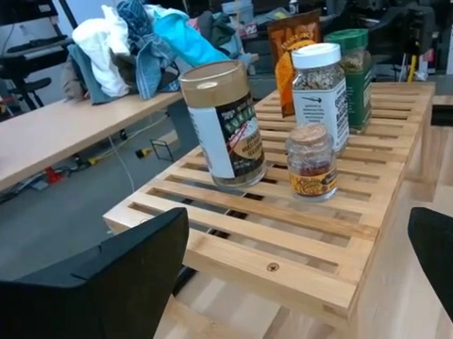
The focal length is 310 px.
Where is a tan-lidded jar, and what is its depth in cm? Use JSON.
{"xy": [215, 88], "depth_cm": 24.7}
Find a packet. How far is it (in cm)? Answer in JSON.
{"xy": [294, 33], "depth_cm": 39.2}
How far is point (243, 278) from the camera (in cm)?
22.3
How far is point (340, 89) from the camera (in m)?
0.291
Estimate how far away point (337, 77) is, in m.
0.285
